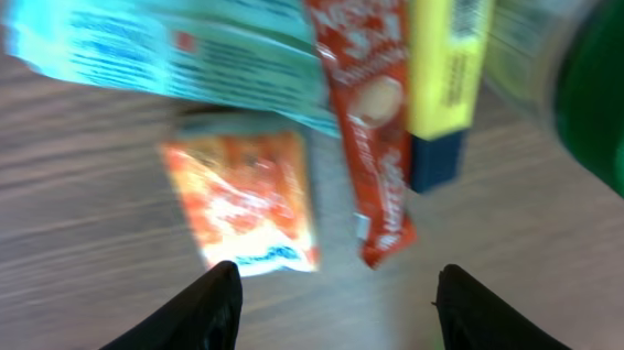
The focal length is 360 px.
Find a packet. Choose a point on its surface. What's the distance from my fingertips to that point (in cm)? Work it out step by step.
Where the fingertips would meet: at (342, 281), depth: about 9.5 cm
Packet: at (234, 155), depth: about 13.1 cm
Forward = object depth - fingertip depth = 13.1 - 9.5 = 3.6 cm
Right of the fingertips: about -4.0 cm
Down from the fingertips: about -3.3 cm
Total distance = sqrt(forward^2 + right^2 + down^2) = sqrt(3.6^2 + (-4.0)^2 + (-3.3)^2) = 6.3 cm
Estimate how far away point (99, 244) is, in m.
0.177
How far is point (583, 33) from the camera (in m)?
0.079
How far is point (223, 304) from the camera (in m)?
0.081
